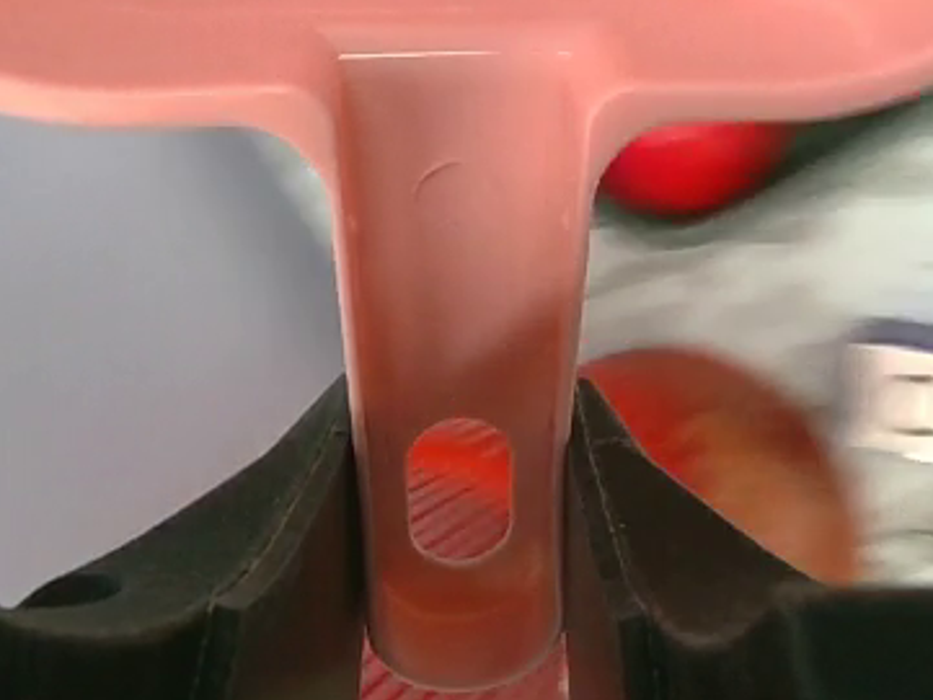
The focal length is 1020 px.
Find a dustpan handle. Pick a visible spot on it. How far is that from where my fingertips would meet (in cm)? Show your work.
Where the fingertips would meet: pixel (470, 401), depth ≈ 14.9 cm
Dustpan handle: pixel (463, 184), depth ≈ 10.2 cm
Forward = object depth - fingertip depth = 10.2 - 14.9 = -4.7 cm
Right of the fingertips ≈ 0.1 cm
Down from the fingertips ≈ -2.8 cm
Total distance = sqrt(forward^2 + right^2 + down^2) = sqrt((-4.7)^2 + 0.1^2 + (-2.8)^2) = 5.5 cm
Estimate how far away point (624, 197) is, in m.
0.403
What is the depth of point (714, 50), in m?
0.101
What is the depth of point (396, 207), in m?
0.102
